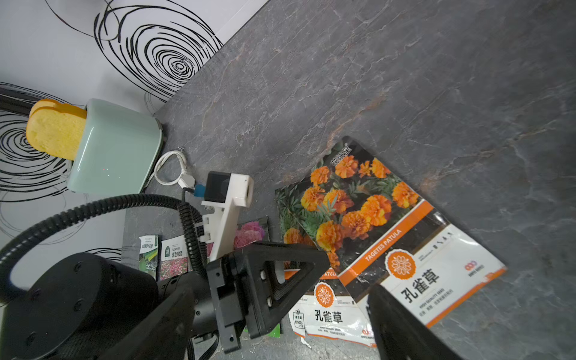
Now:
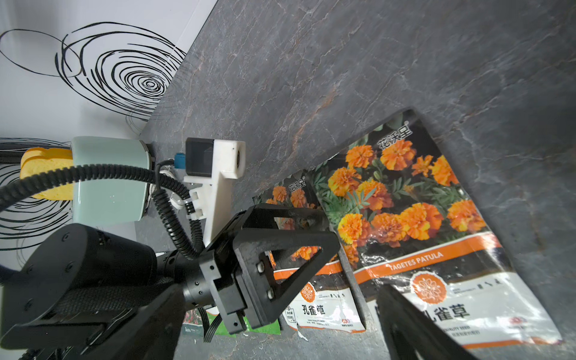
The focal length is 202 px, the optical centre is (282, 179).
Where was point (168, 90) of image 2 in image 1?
[195, 75]
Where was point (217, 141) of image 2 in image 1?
moved
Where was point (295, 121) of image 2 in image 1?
[334, 120]
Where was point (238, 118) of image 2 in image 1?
[270, 110]
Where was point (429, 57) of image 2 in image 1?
[487, 76]
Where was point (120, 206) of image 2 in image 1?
[120, 179]
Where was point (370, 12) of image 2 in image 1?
[430, 29]
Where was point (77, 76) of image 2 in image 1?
[111, 40]
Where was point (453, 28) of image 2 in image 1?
[515, 54]
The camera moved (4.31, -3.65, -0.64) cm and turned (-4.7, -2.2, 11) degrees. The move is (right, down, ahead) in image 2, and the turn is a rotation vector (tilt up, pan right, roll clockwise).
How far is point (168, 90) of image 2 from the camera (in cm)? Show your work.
Match in image 1: (195, 75)
Lens distortion: small, but non-square pixels can throw off triangulation
Estimated depth ≈ 51.0 cm
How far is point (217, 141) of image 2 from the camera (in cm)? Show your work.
Match in image 1: it moved, so can't triangulate
Estimated depth ≈ 16.8 cm
